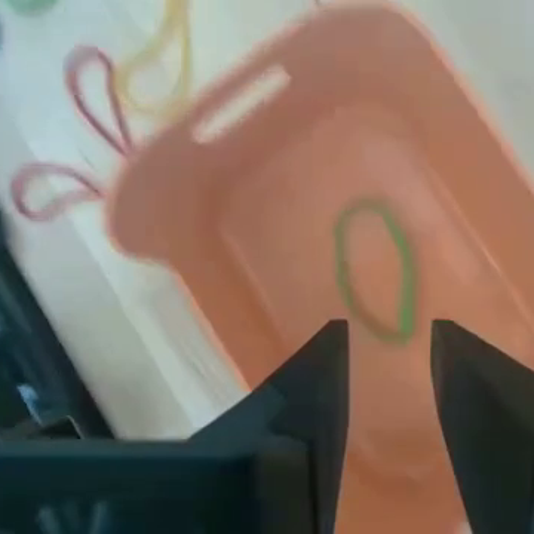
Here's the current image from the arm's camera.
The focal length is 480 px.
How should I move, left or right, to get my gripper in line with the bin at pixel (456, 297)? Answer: Right, no doubt.
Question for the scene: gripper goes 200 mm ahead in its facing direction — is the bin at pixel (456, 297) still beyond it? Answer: No
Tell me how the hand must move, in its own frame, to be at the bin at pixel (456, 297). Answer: It's 51 mm to the right, 44 mm down and 124 mm forward in the gripper's frame.
